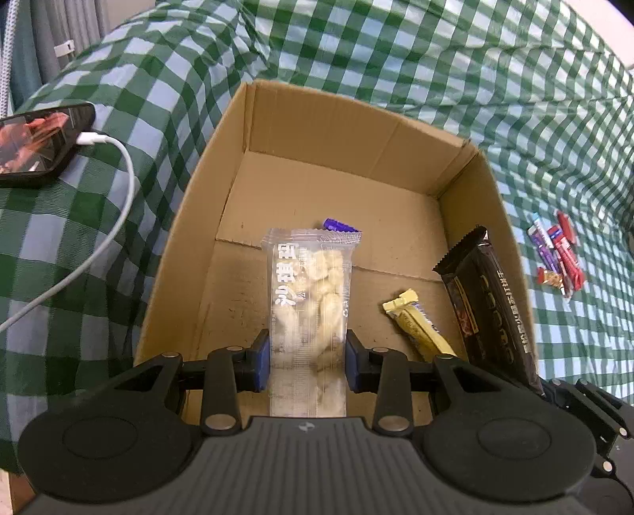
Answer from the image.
Q: camera to the open cardboard box seen at (349, 119) distance pls
A: About 0.291 m.
Q: camera to the yellow bar seen at (420, 325) distance pls
A: About 0.258 m.
Q: camera to pixel (484, 168) distance pls
A: About 0.283 m.
Q: camera to pixel (474, 372) distance pls
A: About 0.081 m.
Q: camera to pixel (554, 240) distance pls
A: About 0.434 m.
Q: camera to pixel (232, 283) distance pls
A: About 0.266 m.
Q: Could you tell me how far apart the open cardboard box seen at (349, 119) and the yellow bar seen at (420, 325) really are?
A: About 0.226 m.
Q: What distance is pixel (164, 279) from the camera at?
A: About 0.160 m.
